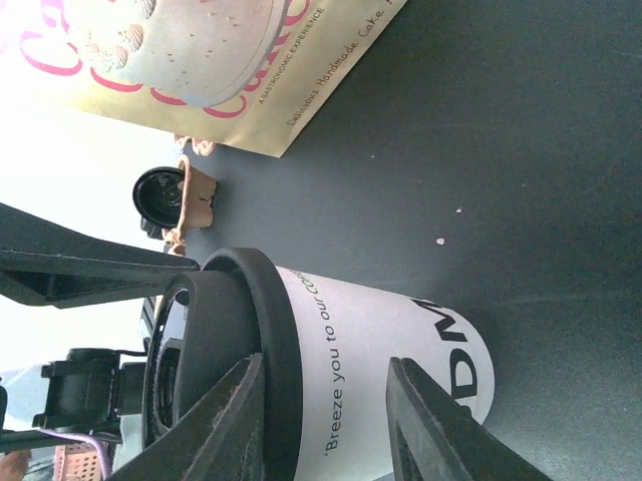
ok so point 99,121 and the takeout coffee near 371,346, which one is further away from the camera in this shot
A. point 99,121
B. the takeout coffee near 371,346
A
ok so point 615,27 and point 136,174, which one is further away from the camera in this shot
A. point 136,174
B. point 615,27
A
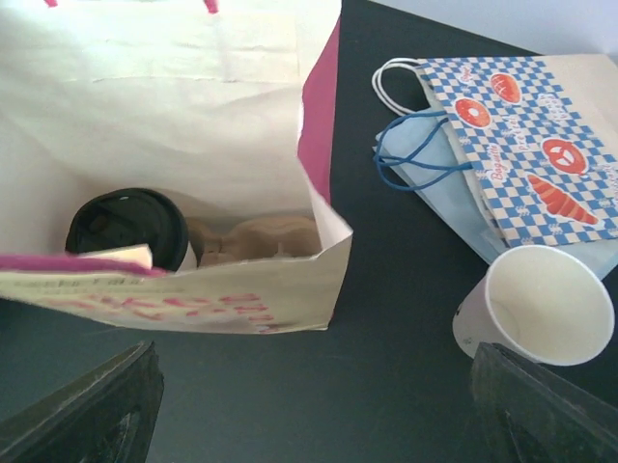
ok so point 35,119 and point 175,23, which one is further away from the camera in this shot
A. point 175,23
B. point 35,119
B
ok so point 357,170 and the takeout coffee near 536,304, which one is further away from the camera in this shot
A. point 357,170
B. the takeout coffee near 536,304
A
